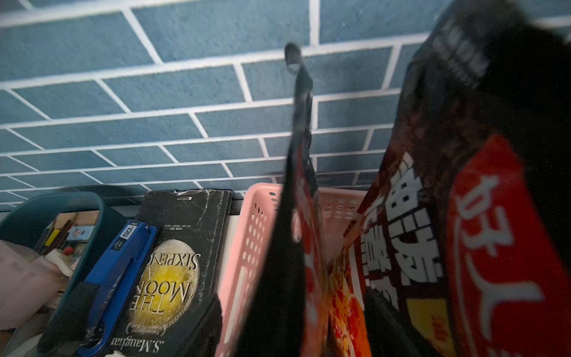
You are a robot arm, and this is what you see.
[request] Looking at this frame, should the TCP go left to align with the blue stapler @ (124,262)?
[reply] Yes
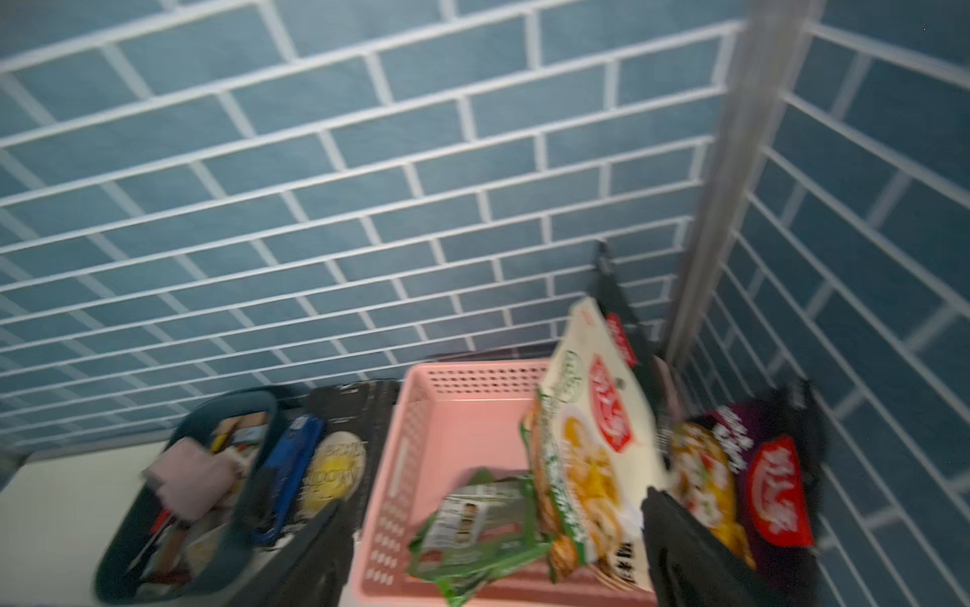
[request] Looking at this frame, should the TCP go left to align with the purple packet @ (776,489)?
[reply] No
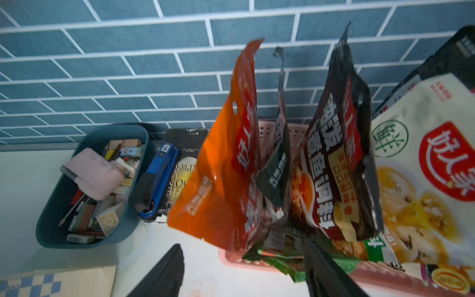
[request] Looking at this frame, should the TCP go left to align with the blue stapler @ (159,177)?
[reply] Yes
